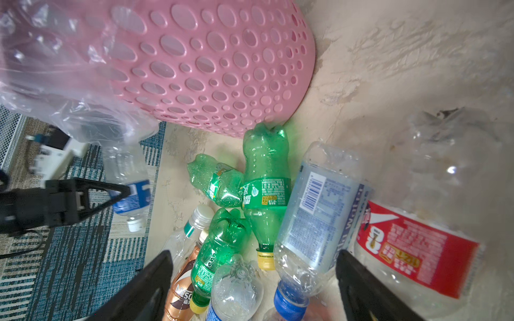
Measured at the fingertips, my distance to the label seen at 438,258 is 10.4 centimetres.
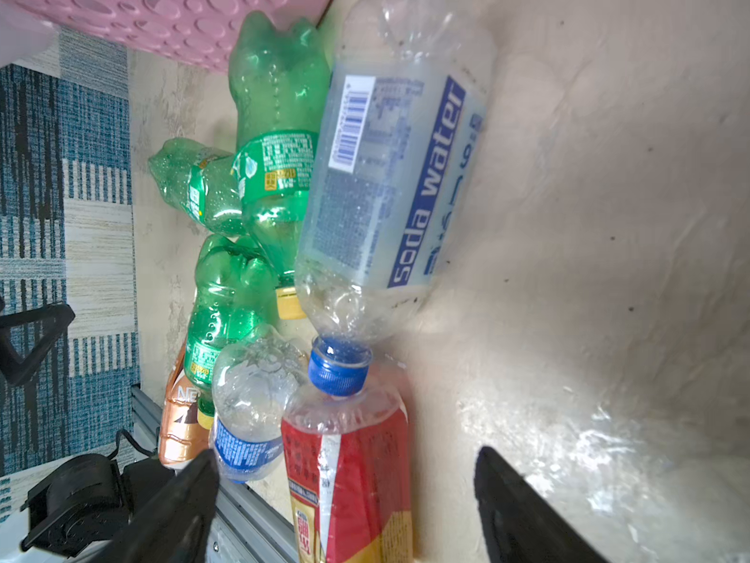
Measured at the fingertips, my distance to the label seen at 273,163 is 13.7 centimetres.
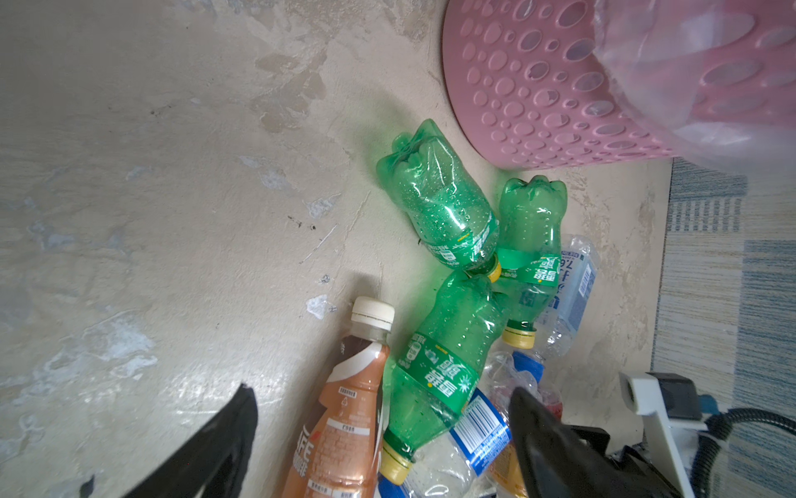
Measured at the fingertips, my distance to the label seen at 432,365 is 12.7 centimetres.
